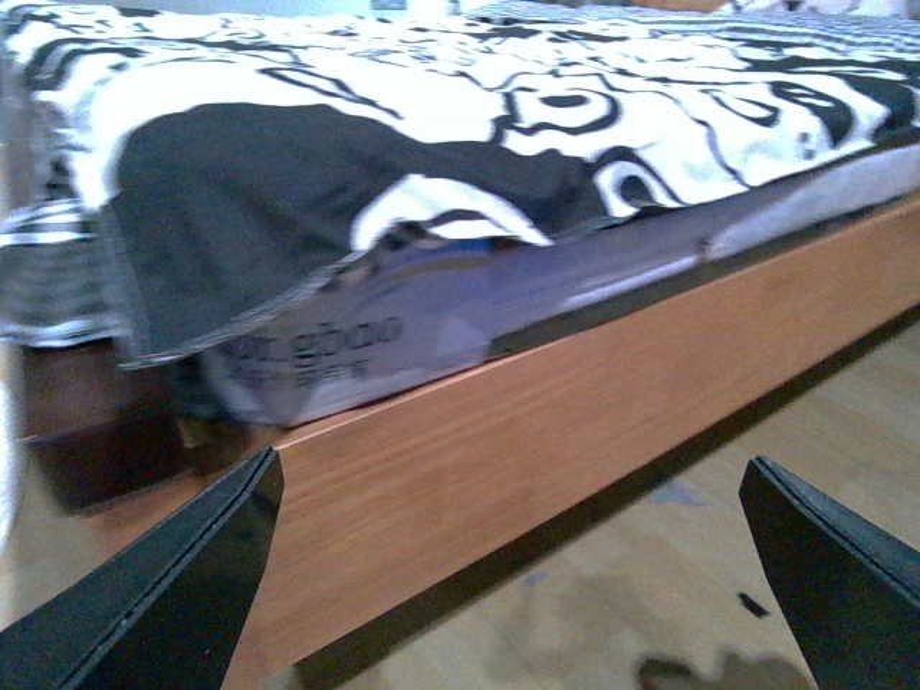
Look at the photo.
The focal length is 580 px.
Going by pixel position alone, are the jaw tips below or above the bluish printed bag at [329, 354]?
In the picture, the jaw tips are below the bluish printed bag at [329, 354].
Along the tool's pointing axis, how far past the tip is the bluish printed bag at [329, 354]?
About 0.148 m, forward only.
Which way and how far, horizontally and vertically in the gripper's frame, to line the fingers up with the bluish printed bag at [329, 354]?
Move the gripper 0.067 m left and 0.061 m down.
